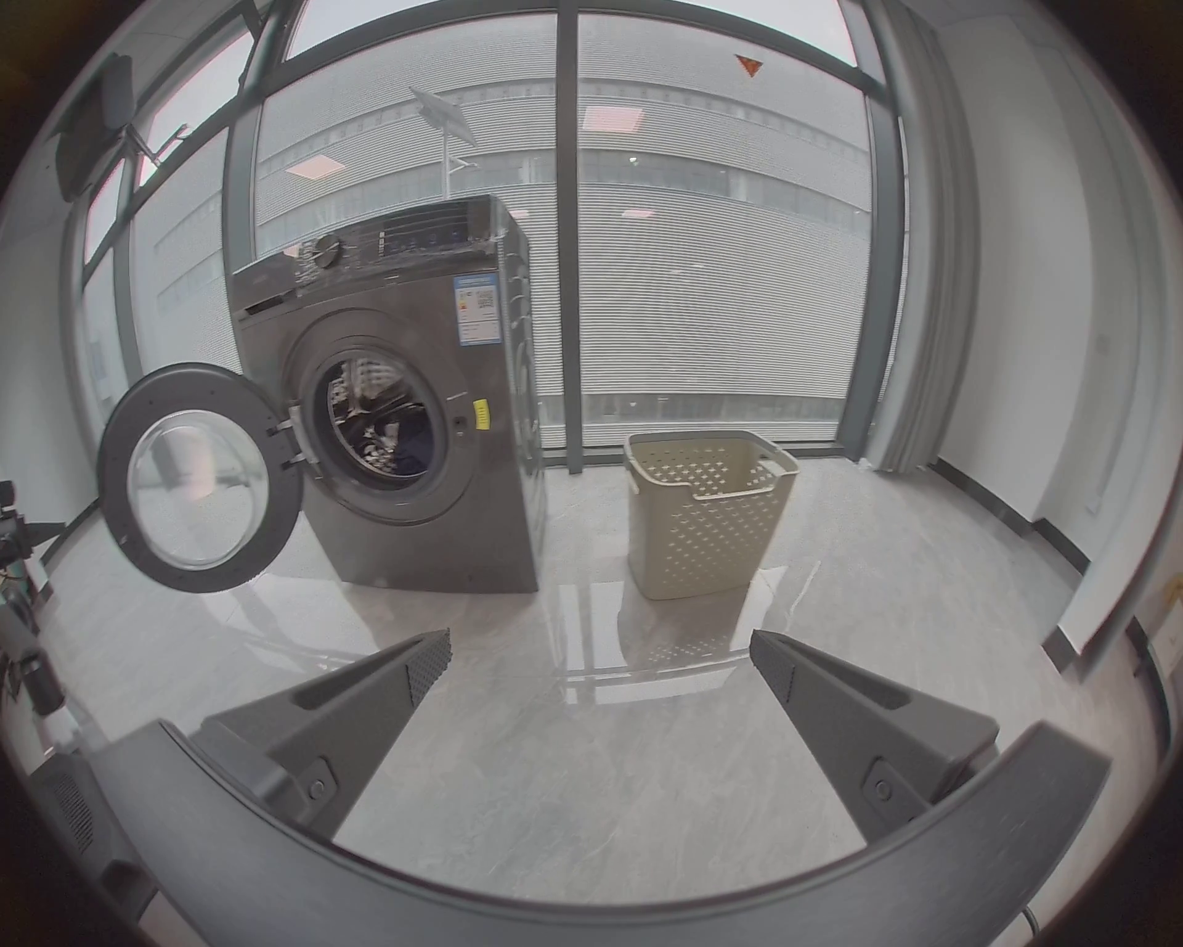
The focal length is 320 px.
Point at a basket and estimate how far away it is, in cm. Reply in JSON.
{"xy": [707, 531], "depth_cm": 65.0}
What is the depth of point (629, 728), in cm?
48.9
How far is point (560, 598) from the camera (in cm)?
77.0
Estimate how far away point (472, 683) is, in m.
0.560
